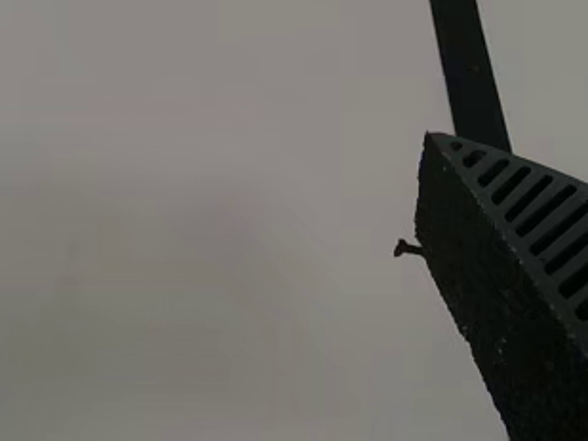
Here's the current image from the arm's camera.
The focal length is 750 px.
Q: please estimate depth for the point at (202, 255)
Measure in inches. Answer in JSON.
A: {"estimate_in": 12}
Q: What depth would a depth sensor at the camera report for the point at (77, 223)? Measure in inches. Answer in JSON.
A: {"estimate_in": 12}
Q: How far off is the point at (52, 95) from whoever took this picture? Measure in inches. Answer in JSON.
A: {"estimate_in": 14}
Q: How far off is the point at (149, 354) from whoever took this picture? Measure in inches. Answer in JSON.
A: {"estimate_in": 11}
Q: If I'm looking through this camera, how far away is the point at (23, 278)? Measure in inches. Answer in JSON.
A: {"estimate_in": 12}
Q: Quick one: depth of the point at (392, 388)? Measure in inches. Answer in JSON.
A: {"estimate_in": 11}
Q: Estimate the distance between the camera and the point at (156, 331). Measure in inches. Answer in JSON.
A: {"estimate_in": 11}
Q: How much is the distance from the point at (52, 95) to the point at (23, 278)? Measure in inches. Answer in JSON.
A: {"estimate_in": 4}
